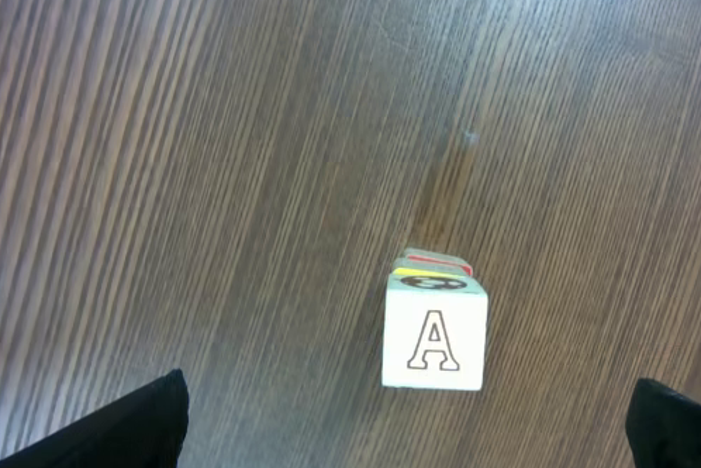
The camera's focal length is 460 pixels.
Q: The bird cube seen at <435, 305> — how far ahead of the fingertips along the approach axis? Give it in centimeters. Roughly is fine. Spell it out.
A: five centimetres
